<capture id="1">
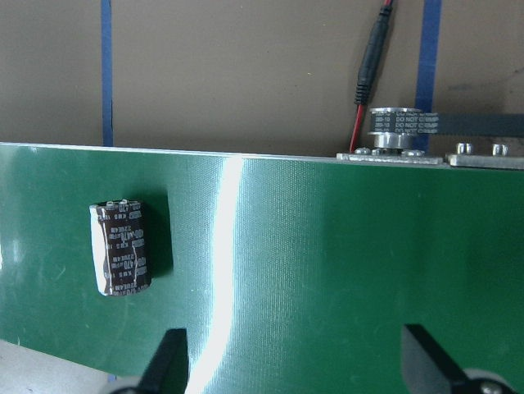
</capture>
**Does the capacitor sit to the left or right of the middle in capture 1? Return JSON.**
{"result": "left"}

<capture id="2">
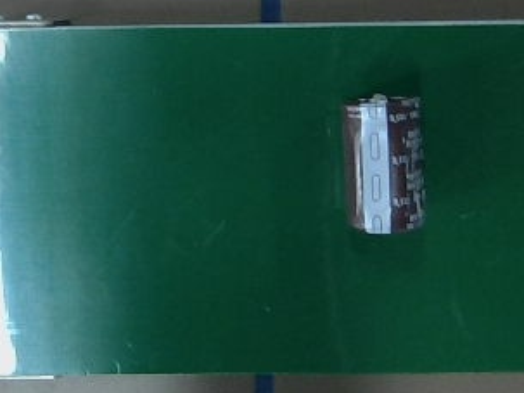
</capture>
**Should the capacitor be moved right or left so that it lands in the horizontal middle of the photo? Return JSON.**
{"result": "left"}

